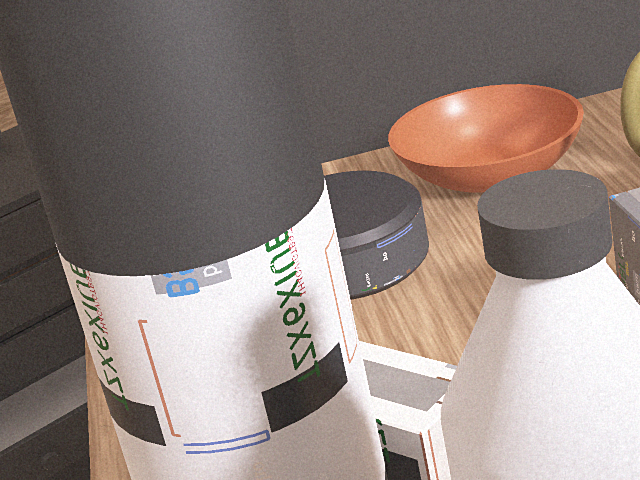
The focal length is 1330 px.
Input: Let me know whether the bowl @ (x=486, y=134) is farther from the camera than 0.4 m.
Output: yes
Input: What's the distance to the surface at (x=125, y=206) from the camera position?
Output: 0.379 m
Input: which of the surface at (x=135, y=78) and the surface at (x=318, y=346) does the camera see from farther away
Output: the surface at (x=318, y=346)
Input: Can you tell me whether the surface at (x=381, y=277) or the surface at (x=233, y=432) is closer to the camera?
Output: the surface at (x=233, y=432)
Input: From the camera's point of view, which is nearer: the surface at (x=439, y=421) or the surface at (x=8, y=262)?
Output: the surface at (x=439, y=421)
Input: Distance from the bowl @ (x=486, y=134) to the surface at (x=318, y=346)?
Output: 0.398 m
